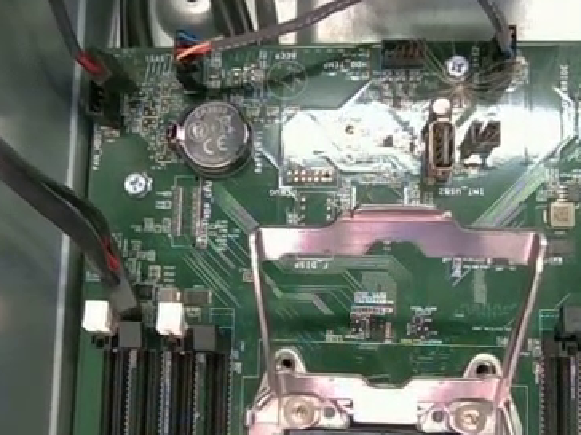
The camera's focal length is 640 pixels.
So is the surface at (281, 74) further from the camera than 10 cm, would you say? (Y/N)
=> Y
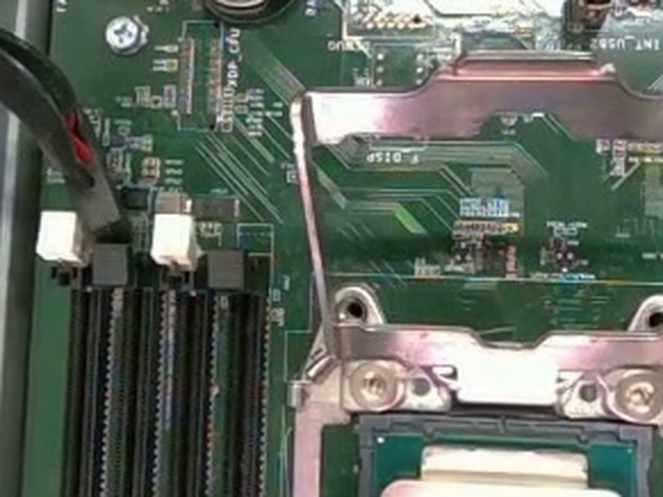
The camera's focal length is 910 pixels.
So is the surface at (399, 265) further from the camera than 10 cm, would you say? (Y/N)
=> Y
